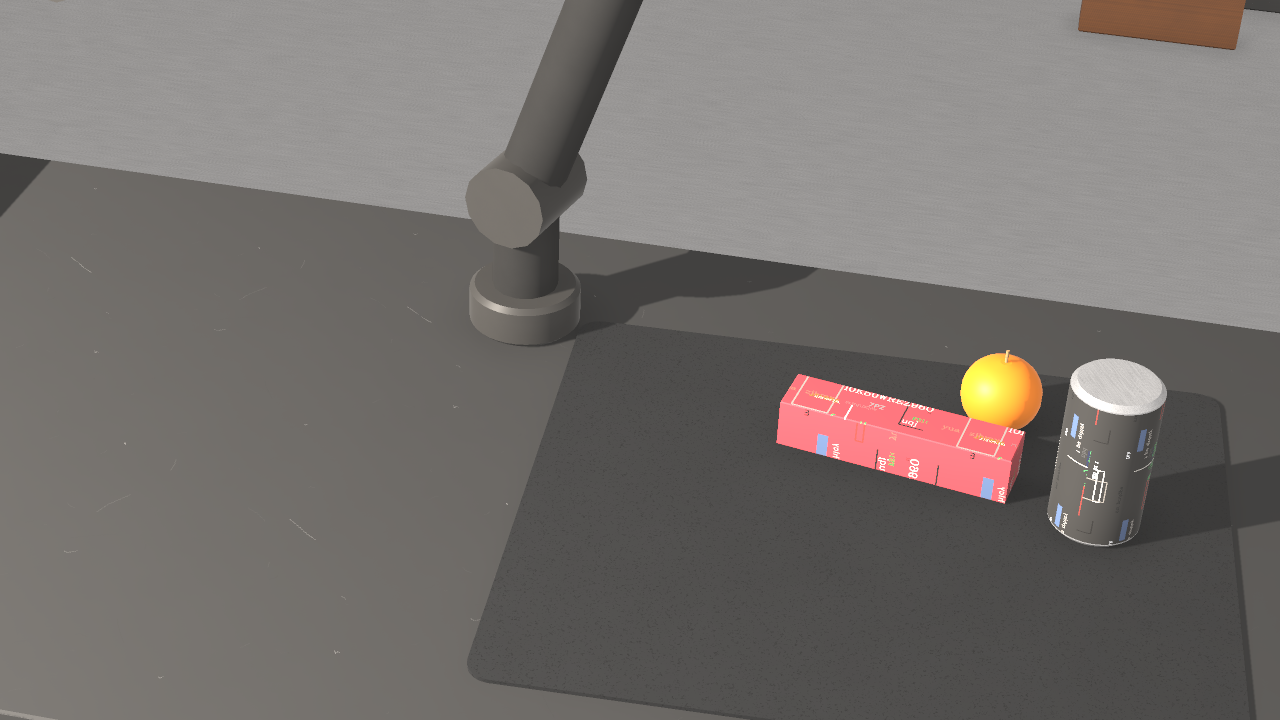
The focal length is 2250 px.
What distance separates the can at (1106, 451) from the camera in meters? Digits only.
1.54
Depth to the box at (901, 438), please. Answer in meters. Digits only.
1.64
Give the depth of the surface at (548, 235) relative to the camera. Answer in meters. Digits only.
1.75
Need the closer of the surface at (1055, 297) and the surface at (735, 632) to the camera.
surface at (735, 632)
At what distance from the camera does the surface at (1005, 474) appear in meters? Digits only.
1.62
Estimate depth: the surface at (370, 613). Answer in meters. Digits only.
1.51
